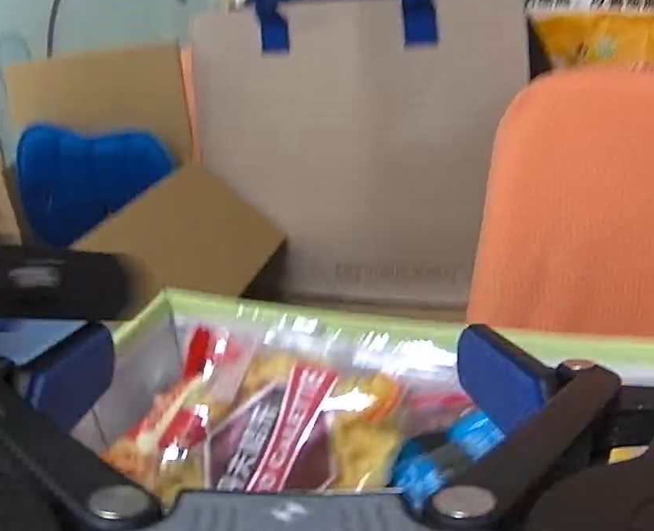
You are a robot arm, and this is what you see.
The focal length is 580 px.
Question: How far is the dark-red biscuit packet at pixel (276, 436) from me, looking through this camera? Reply in plain English.
Answer: Maybe 20.6 cm.

Question: For my depth test, please say which of the blue foil-wrapped snack at pixel (450, 445) and the spot at pixel (50, 36) is the farther object. Reply in plain English.
Answer: I'd go with the spot at pixel (50, 36).

Question: Report the depth value at the spot at pixel (426, 248). Reply in plain English.
Answer: Roughly 71.3 cm from the viewpoint.

Question: please estimate depth for the spot at pixel (324, 329)
Reply in plain English.
Answer: Approximately 29.2 cm.

